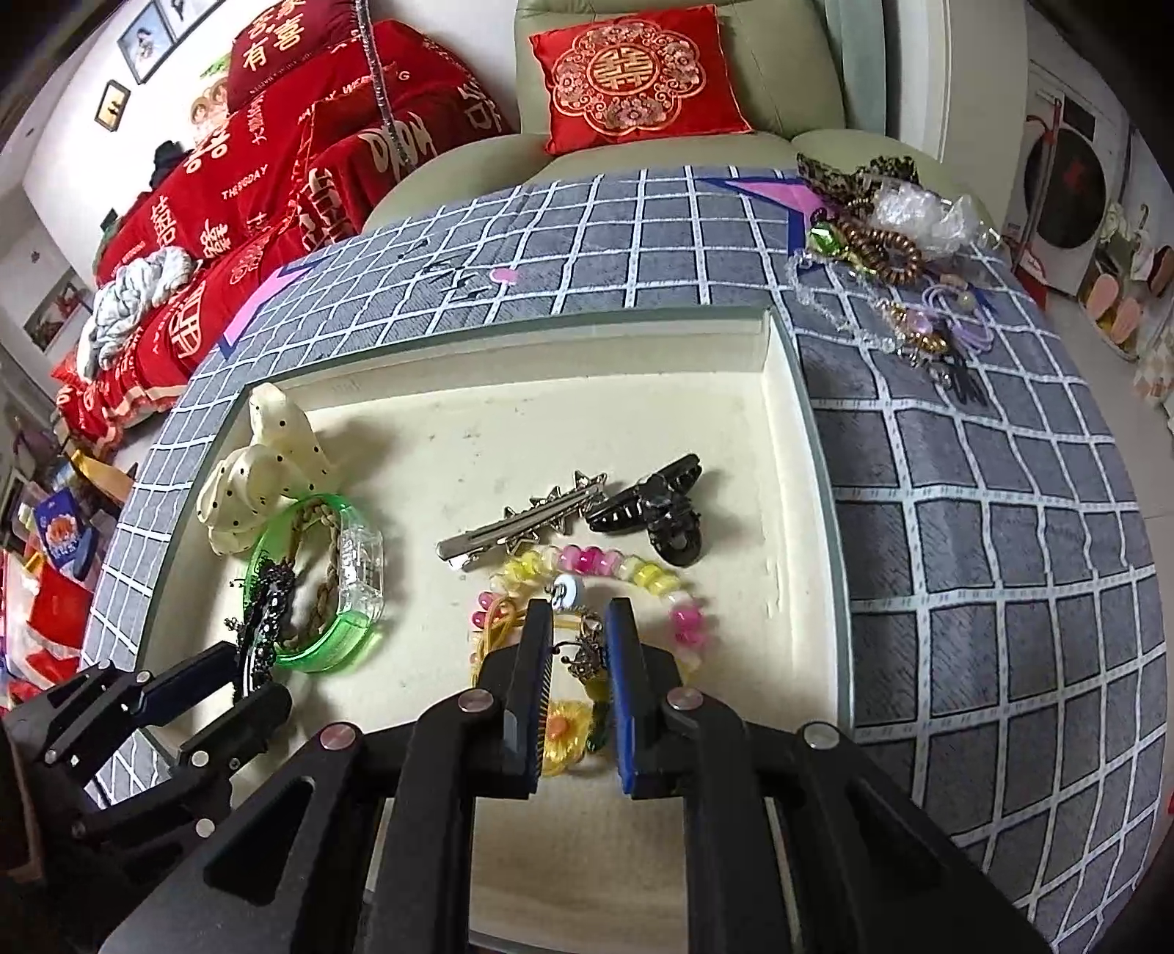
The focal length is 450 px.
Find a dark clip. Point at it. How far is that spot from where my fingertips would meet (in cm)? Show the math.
Where the fingertips would meet: pixel (578, 625), depth ≈ 12.9 cm
Dark clip: pixel (658, 505), depth ≈ 13.8 cm
Ahead = object depth − fingertip depth = 13.8 − 12.9 = 0.9 cm
Right of the fingertips ≈ 2.5 cm
Down from the fingertips ≈ -3.5 cm
Distance = √(ahead² + right² + down²) = √(0.9² + 2.5² + (-3.5)²) = 4.4 cm
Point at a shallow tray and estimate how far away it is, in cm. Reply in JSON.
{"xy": [454, 432], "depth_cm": 19.4}
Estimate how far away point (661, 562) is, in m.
0.145
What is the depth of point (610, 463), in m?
0.169
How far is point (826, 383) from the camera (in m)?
0.169
